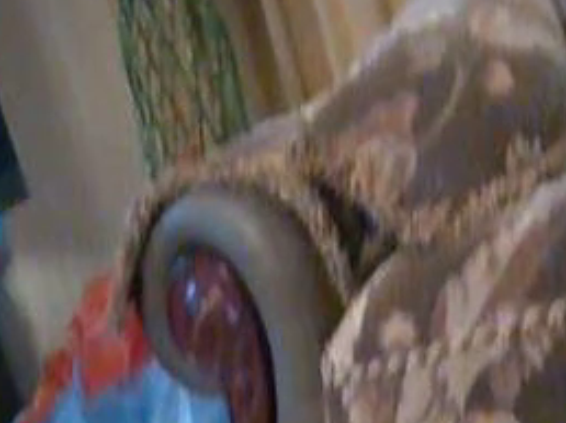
camera proximity the spot at pixel column 562, row 351 vs the spot at pixel column 527, row 18 = spot at pixel column 562, row 351
camera range to the spot at pixel column 178, row 378 (mm) = 1036
estimated depth of the spot at pixel column 187, row 128 (mm) = 1974
closest between the spot at pixel column 488, row 220 and the spot at pixel column 108, row 82 = spot at pixel column 488, row 220
real distance the spot at pixel column 488, row 220 to the spot at pixel column 562, row 351 (mm) = 157
